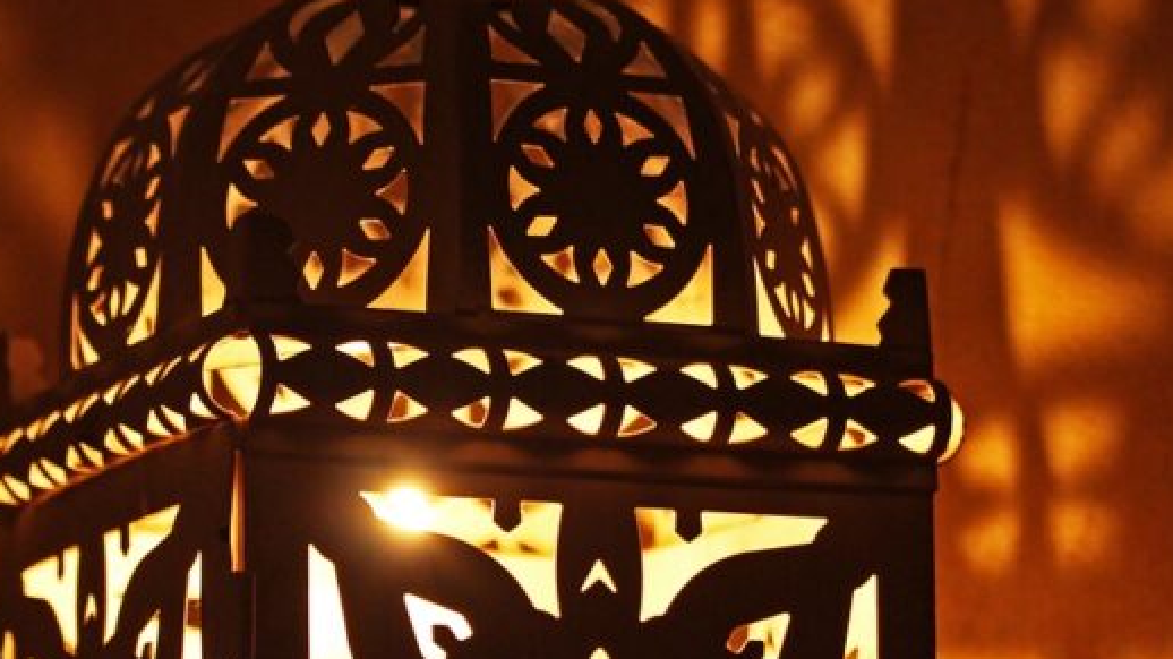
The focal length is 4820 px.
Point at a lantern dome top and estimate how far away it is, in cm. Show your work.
Pixel: (447, 168)
Edge pixels: (93, 175), (795, 161)
Size in the image = √((795 − 93)² + (175 − 161)²) = 702 px
Actual size ≈ 13.1 cm
Depth = focal length × actual size ÷ size in the image = 4820 × 13.1 ÷ 702 = 89.9 cm
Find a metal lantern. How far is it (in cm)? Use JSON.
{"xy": [454, 657], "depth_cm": 85.9}
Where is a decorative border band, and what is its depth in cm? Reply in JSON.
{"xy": [472, 408], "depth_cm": 86.8}
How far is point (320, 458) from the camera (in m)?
0.85
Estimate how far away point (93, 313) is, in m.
0.92
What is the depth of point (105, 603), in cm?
89.4
